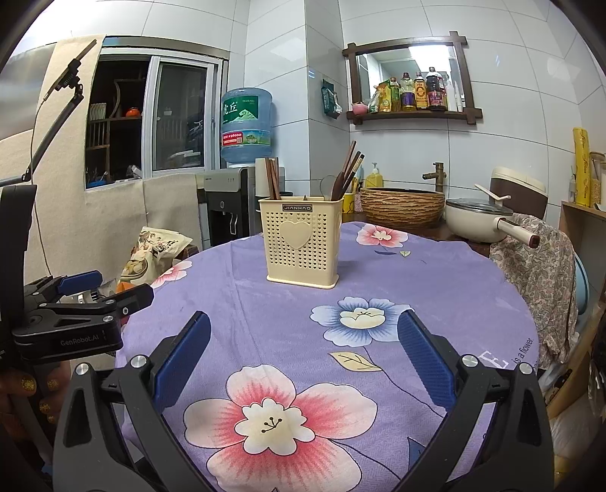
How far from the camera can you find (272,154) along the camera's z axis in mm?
1171

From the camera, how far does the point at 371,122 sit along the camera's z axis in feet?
3.86

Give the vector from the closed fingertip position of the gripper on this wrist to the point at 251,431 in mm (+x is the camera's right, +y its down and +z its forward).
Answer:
(-44, 121, 17)

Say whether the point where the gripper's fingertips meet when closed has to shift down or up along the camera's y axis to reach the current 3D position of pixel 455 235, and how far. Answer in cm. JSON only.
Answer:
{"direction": "up", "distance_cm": 6.6}

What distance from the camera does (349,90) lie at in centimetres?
117.6

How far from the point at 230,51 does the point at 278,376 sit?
64.24 inches

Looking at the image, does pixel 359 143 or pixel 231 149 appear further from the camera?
pixel 359 143

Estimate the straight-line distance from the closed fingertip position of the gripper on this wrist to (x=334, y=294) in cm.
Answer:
26.7

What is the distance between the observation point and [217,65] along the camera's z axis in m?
1.02

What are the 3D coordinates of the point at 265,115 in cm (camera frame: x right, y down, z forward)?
(-18.2, -62.3, 100.0)

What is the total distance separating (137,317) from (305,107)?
41.67 inches

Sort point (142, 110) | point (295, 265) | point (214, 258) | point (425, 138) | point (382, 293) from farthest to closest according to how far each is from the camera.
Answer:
point (425, 138), point (142, 110), point (214, 258), point (295, 265), point (382, 293)

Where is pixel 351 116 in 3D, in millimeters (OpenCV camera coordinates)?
(279, -734, 1183)

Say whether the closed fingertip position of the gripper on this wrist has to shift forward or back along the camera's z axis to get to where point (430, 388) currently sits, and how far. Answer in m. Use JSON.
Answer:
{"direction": "back", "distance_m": 0.062}

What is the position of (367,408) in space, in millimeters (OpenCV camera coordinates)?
(58, 147, 165)

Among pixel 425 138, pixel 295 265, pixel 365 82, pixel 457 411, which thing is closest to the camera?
pixel 457 411

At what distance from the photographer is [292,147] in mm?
1080

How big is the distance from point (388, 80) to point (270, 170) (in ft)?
3.41

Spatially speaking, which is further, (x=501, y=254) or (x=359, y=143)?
(x=359, y=143)

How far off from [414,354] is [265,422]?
15.0 centimetres

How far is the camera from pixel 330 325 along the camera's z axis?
30.3 cm

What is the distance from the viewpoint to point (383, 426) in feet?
0.47

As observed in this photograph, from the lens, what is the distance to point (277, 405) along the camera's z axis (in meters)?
0.18

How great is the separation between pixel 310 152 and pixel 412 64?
0.83 metres

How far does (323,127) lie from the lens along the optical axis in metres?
1.07

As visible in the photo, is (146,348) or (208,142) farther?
(208,142)

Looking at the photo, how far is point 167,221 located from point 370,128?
47.77 inches
